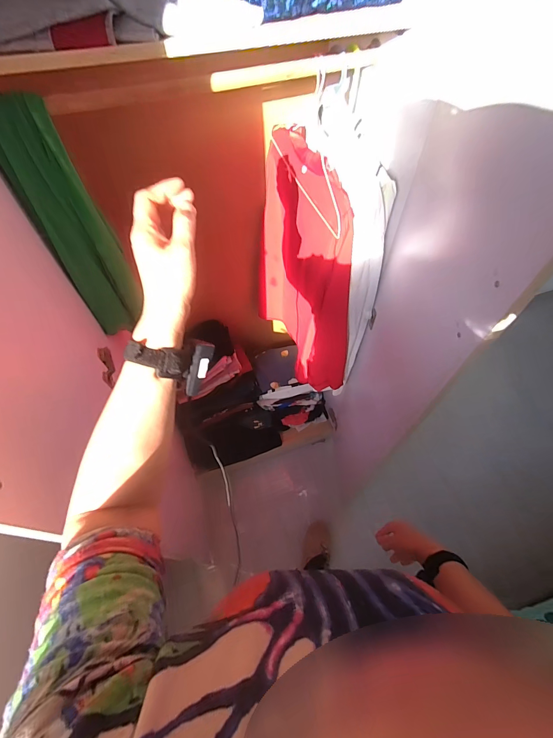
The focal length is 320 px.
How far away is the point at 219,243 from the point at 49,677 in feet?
3.62

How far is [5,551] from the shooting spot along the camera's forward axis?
612 millimetres

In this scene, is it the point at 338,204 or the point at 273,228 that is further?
the point at 273,228

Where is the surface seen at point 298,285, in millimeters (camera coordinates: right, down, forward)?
(67, -255, 976)

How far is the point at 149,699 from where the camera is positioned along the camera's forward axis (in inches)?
6.85

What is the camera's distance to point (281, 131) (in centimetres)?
78.9

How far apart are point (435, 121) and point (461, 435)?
1.46 meters

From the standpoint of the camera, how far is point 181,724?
0.567ft

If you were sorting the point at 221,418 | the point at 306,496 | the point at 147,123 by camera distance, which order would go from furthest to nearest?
1. the point at 306,496
2. the point at 221,418
3. the point at 147,123

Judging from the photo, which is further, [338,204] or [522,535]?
[522,535]

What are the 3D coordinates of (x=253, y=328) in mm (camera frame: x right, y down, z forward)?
(-98, -176, 1373)

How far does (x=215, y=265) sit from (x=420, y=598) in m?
1.10

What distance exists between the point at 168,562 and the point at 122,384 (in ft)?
3.97

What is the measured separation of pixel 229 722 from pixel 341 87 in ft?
2.80

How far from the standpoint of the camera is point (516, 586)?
4.777 feet

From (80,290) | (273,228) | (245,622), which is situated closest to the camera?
(245,622)

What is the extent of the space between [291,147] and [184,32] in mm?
370

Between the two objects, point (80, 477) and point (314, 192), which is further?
point (314, 192)

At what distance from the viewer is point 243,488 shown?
145.7 cm

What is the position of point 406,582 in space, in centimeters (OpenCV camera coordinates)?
(13.3, 21.9, 32.7)

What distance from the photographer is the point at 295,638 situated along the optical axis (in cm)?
25.2

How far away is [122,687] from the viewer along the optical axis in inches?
7.05

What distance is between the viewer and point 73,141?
76.0cm
